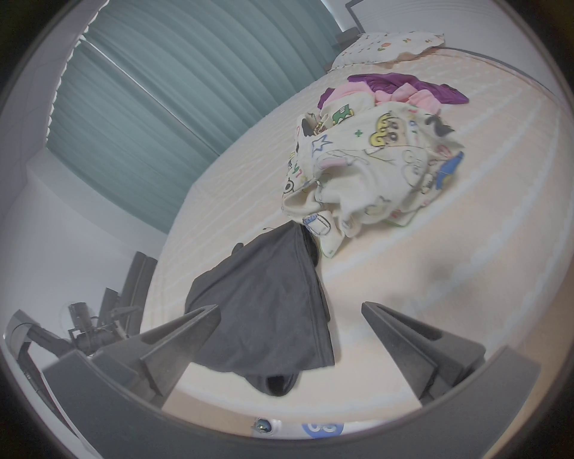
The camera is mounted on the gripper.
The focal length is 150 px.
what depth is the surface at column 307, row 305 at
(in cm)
It's 16.7 centimetres away.
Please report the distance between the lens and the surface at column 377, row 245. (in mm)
Estimated at 166 millimetres.
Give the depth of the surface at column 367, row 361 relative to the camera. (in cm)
11.1 centimetres or so.
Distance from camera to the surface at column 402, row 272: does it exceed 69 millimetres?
Yes.
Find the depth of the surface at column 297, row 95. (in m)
Close to 0.849 metres.
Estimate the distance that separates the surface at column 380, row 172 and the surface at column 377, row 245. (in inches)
I get 3.5 inches.
